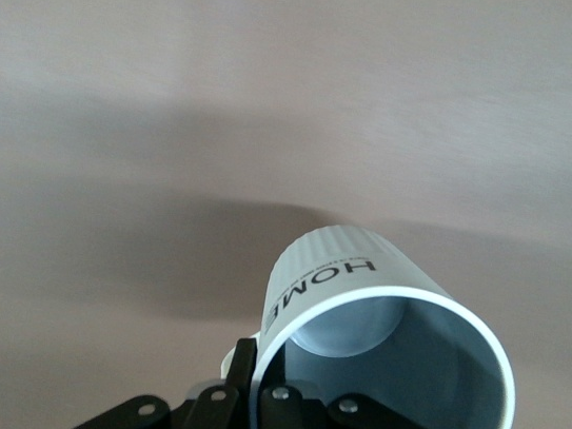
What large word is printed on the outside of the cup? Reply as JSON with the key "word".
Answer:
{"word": "HOME"}
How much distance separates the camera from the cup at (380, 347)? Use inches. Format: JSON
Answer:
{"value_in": 8.1}
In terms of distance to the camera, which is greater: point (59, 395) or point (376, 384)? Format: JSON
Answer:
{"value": "point (59, 395)"}
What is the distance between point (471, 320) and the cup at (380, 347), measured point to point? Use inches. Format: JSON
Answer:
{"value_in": 3.7}
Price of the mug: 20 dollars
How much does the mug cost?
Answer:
The mug costs 20 dollars.
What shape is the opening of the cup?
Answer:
Round
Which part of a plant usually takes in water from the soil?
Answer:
The roots
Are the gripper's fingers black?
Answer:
Yes, they are black.
